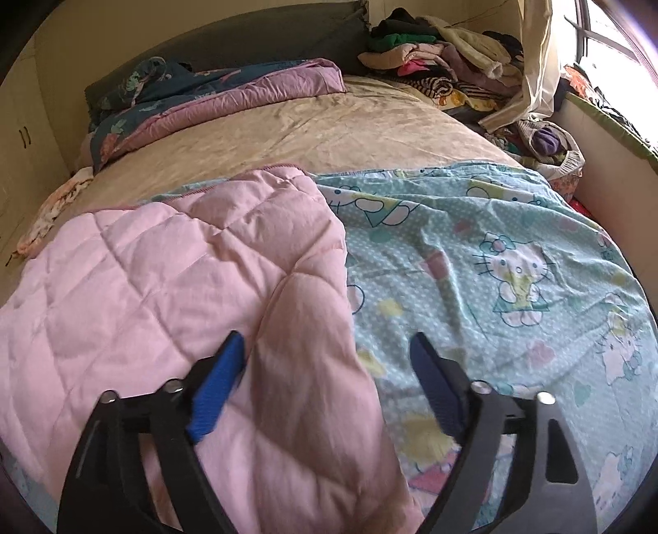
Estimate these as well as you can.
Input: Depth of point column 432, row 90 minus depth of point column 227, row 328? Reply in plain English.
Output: 83.1 cm more distance.
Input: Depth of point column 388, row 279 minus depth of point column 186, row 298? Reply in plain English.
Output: 9.8 cm more distance.
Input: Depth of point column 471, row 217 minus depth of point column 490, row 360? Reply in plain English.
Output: 8.3 cm more distance.
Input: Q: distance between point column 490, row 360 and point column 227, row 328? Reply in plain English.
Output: approx 17.4 cm
